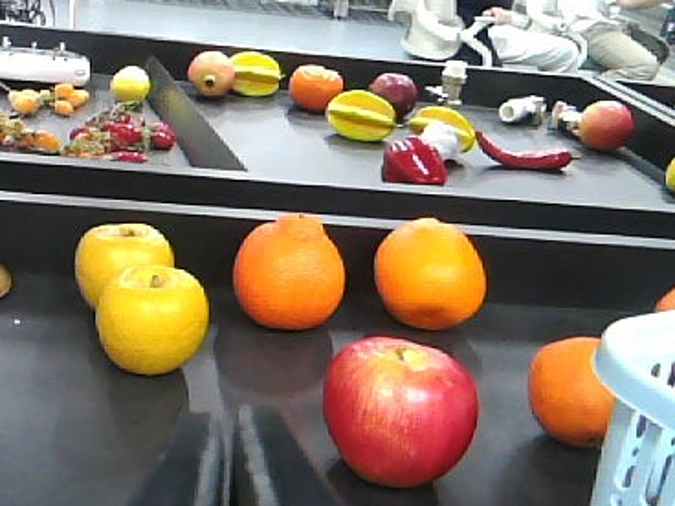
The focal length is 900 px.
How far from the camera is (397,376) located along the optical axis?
1.863 feet

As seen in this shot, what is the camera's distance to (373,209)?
95.2 centimetres

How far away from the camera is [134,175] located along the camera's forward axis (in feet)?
2.912

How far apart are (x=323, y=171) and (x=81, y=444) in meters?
0.693

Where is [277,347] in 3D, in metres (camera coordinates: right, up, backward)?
(-0.048, -0.079, -0.746)

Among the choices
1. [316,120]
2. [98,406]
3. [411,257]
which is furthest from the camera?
[316,120]

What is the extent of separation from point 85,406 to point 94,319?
0.133m

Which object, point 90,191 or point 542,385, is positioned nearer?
point 542,385

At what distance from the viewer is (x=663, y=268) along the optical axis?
0.925 metres

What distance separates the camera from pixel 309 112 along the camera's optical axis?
1491mm

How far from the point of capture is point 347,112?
1.360m

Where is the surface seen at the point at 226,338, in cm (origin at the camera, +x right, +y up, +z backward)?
(-9.1, -7.2, -74.4)

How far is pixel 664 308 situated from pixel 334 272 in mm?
276

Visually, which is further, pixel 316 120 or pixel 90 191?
pixel 316 120

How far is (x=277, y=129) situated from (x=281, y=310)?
2.214ft

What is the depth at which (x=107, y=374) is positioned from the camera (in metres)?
0.656

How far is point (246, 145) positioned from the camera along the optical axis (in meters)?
1.268

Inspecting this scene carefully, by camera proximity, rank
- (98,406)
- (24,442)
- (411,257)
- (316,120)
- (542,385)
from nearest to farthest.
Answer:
(24,442) → (98,406) → (542,385) → (411,257) → (316,120)

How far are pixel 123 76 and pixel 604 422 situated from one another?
96.3cm

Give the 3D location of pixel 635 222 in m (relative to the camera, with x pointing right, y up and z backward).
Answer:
(0.316, 0.032, -1.020)

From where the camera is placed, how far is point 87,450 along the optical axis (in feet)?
1.863

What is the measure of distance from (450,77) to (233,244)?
0.824m

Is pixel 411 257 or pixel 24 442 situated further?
pixel 411 257
